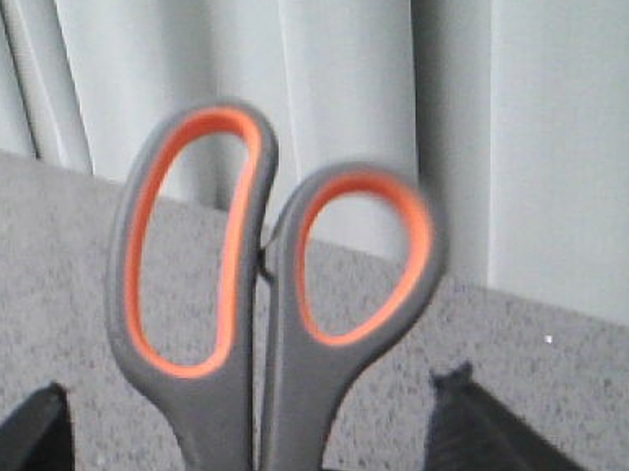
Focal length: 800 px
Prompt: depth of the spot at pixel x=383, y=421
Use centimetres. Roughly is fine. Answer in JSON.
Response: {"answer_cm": 33}

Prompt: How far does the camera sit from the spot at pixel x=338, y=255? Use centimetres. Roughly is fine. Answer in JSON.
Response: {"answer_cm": 44}

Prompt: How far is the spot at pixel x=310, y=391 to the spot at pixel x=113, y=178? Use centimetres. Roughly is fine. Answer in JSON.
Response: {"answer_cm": 40}

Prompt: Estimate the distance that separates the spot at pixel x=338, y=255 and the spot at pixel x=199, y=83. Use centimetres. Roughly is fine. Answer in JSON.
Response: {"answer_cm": 12}

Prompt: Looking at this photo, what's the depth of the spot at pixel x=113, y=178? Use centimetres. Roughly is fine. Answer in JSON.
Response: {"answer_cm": 54}

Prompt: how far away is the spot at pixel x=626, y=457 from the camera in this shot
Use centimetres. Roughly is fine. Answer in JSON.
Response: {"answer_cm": 31}

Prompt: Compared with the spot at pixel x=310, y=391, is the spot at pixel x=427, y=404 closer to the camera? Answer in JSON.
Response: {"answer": false}

